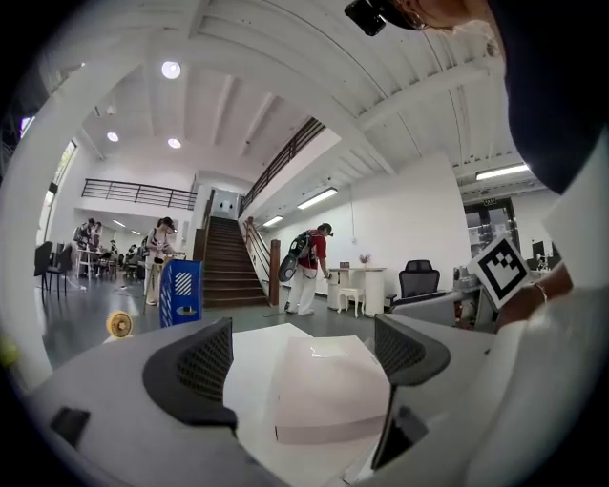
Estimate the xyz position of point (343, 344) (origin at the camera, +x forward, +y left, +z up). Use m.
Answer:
(0.393, -0.123, -0.322)

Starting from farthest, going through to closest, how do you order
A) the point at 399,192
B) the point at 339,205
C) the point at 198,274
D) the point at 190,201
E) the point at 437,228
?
the point at 190,201 > the point at 339,205 > the point at 399,192 > the point at 437,228 > the point at 198,274

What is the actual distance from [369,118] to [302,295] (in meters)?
2.61

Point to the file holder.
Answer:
(181, 293)

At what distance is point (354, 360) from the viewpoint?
0.30 metres

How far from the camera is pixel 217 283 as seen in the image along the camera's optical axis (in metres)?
2.59

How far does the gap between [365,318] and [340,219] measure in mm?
2131

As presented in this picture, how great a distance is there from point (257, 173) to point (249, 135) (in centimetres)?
208.0

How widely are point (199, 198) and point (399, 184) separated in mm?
3503

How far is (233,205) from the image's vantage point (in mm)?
7525

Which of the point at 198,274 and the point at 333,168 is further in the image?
the point at 333,168

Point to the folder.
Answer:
[328,391]

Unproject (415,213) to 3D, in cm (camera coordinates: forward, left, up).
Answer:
(196.2, -179.5, 49.9)

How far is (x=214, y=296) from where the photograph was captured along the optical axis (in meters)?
2.28

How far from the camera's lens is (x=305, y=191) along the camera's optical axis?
3.44 metres

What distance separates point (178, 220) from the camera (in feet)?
15.43

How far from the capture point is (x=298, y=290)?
2206mm

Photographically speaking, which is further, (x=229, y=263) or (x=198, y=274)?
(x=229, y=263)

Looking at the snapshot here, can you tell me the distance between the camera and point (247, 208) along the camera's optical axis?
16.405 feet
